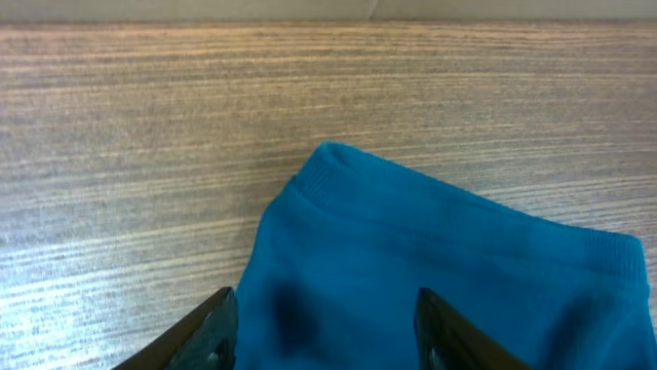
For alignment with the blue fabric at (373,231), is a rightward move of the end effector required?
yes

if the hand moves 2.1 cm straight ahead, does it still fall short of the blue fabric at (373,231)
yes

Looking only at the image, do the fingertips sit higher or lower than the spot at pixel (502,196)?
lower

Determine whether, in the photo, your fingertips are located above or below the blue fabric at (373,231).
below

